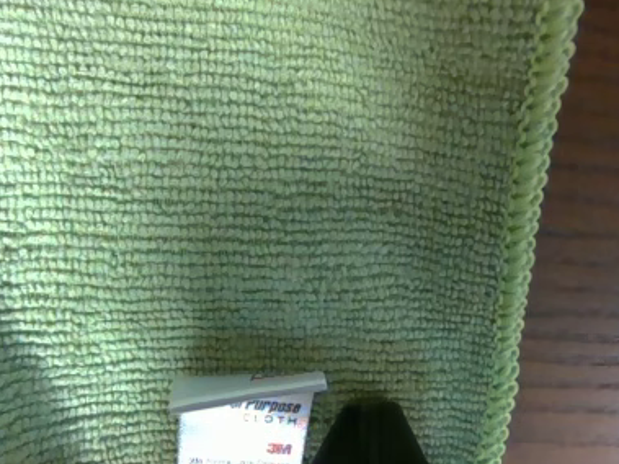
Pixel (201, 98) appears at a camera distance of 8 cm.
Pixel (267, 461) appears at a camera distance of 9 cm.
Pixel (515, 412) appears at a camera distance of 10 cm.
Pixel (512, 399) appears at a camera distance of 9 cm.
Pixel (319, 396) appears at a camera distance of 9 cm.
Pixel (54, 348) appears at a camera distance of 9 cm.
